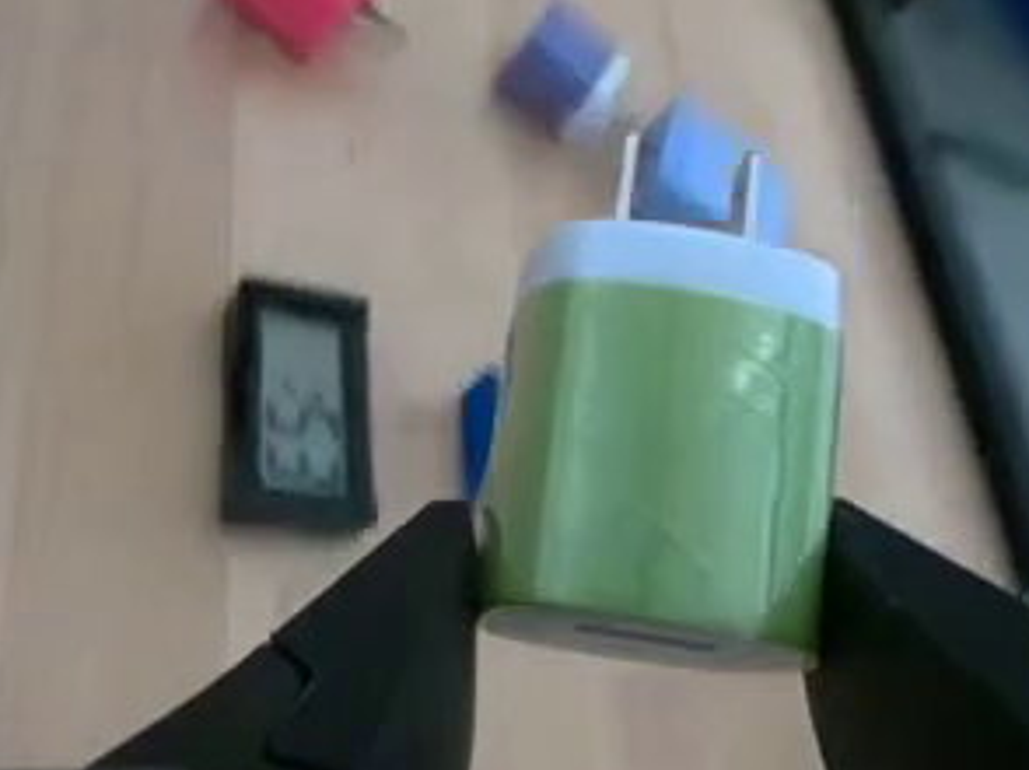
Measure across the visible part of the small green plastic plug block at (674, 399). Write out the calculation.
True size ≈ 2.7 cm
Opposite edges: (506, 380), (836, 419)
Apparent size = sqrt((836 - 506)^2 + (419 - 380)^2) = 332 px
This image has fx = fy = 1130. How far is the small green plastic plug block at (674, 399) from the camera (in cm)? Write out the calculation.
Distance = focal length * true size / apparent size = 1130 * 2.7 / 332 = 9.2 cm
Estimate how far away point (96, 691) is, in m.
0.227
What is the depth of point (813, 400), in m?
0.090
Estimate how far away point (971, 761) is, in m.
0.069
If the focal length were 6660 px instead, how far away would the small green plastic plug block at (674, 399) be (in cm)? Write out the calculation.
Distance = focal length * true size / apparent size = 6660 * 2.7 / 332 = 54.2 cm
